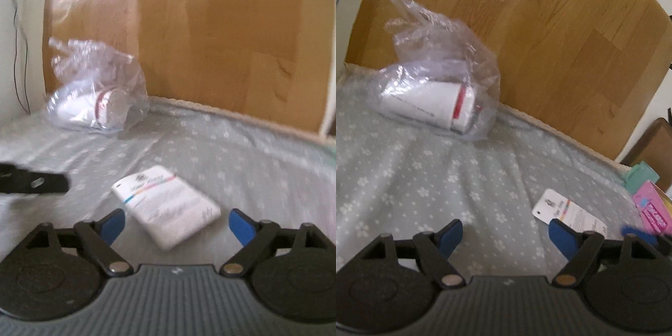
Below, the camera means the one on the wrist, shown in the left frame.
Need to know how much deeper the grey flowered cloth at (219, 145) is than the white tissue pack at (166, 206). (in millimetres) 153 millimeters
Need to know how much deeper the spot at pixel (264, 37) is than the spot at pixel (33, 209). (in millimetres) 89 millimeters
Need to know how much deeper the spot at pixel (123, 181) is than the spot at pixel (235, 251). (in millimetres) 59 millimeters
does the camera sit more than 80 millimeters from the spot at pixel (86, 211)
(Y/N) Y
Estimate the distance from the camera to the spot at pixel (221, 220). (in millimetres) 187 millimeters
